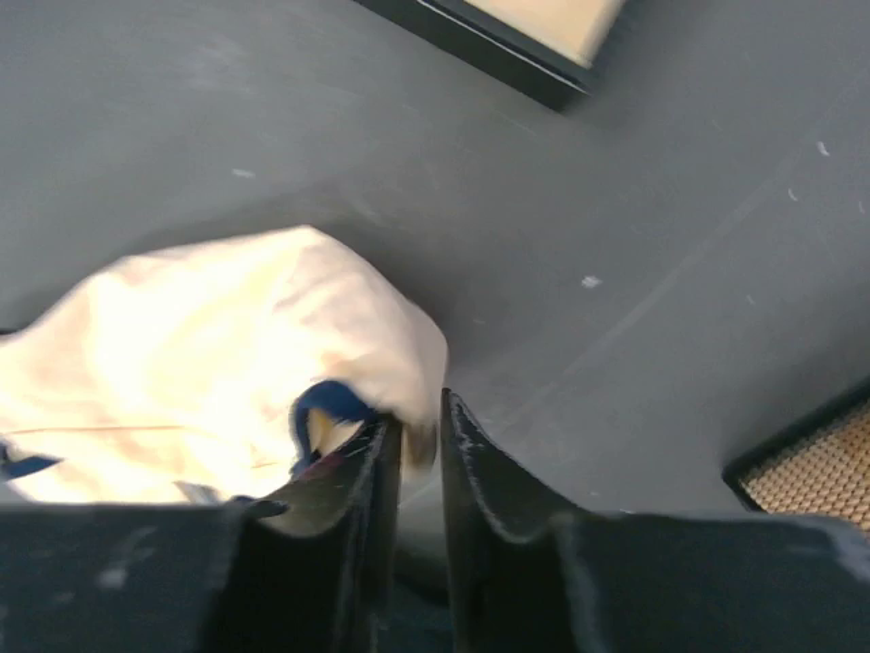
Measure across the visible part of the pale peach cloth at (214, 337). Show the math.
Actual size ≈ 11.1 cm
Endpoints: (199, 245), (240, 495)
Apparent size = √((240 − 199)² + (495 − 245)²) = 253 px
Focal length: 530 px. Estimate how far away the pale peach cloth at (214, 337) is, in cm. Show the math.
Depth = focal length × actual size / apparent size = 530 × 11.1 / 253 = 23.3 cm
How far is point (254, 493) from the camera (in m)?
0.235
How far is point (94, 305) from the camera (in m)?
0.214
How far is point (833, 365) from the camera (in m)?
0.234
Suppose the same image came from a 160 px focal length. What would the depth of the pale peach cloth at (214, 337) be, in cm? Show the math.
Depth = focal length × actual size / apparent size = 160 × 11.1 / 253 = 7.0 cm
